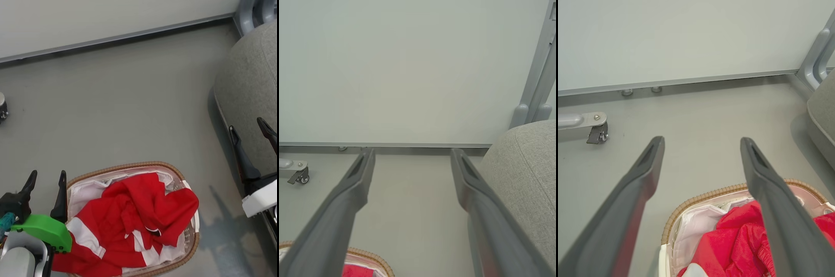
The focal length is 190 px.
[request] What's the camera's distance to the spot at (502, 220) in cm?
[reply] Close to 6.7 centimetres.
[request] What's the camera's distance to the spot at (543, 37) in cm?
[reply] Close to 48.0 centimetres.
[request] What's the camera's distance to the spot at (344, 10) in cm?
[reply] Close to 45.3 centimetres.
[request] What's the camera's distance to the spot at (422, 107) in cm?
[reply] Close to 61.2 centimetres.
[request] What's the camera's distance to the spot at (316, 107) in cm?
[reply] Close to 63.0 centimetres.
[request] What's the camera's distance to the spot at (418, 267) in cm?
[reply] Close to 45.4 centimetres.
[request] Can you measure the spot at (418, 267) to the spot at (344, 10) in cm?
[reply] About 66.1 centimetres apart.
